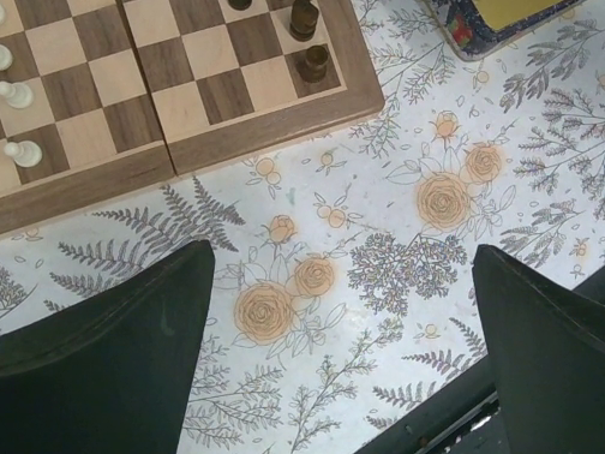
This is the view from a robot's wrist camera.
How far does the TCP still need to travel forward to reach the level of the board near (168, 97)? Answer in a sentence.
Moving straight along its axis, the tool tip reaches the level of the board near (168, 97) after 17.2 cm.

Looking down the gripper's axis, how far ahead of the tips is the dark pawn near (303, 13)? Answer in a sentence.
For the fingertips to be even with the dark pawn near (303, 13), the arm must advance 19.8 cm.

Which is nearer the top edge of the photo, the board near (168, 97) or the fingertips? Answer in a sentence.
The board near (168, 97) is closer to the top edge than the fingertips.

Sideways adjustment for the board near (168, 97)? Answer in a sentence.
Relative to the jaws, the side-to-side position of the board near (168, 97) is 11.5 cm left.

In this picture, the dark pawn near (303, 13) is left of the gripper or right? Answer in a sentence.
Compared with the jaws, the dark pawn near (303, 13) is off to the left.

